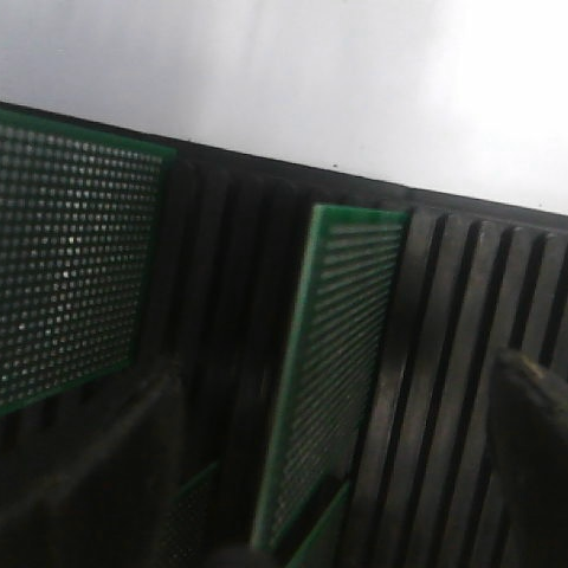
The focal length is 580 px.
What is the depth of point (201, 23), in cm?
19.1
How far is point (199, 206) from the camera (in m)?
0.159
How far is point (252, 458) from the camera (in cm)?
16.4
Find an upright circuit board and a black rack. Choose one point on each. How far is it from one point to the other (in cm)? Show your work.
Upright circuit board: pixel (333, 355), depth ≈ 11.4 cm
Black rack: pixel (520, 308), depth ≈ 16.5 cm
Difference in the image plane ≈ 5.3 cm
Depth difference = 16.5 - 11.4 = 5.1 cm
Total distance = √(difference in the image plane² + depth difference²) = √(5.3² + 5.1²) = 7.4 cm
